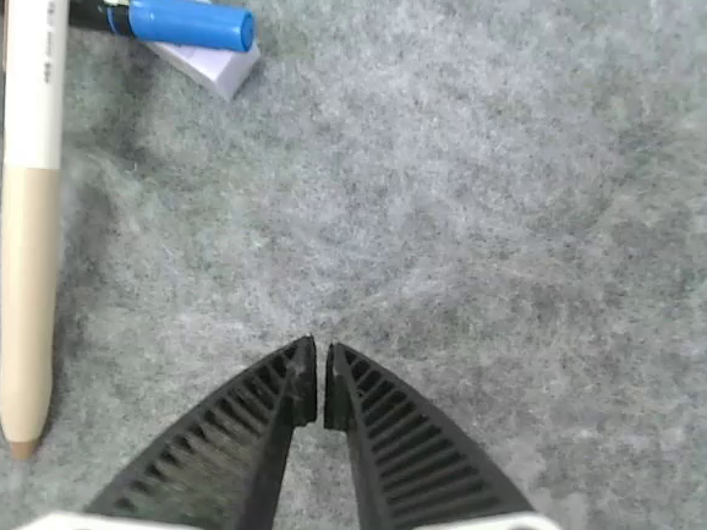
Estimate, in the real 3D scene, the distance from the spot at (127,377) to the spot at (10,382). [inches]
Approximately 1.0 in.
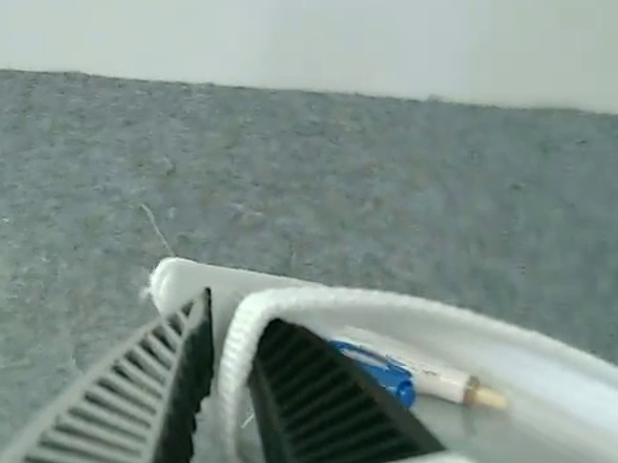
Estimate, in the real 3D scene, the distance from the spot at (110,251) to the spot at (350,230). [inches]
Approximately 5.9 in.
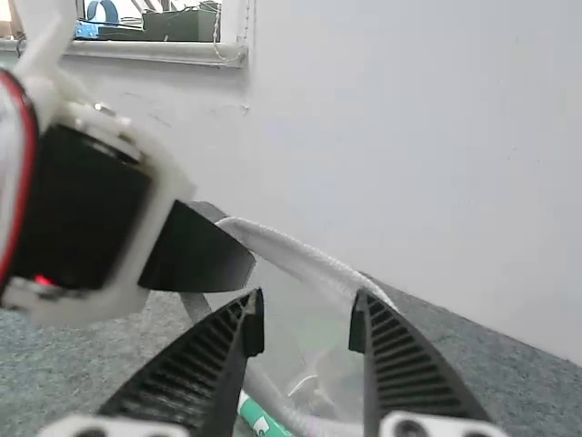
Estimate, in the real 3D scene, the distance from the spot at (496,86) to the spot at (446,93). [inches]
Approximately 2.0 in.
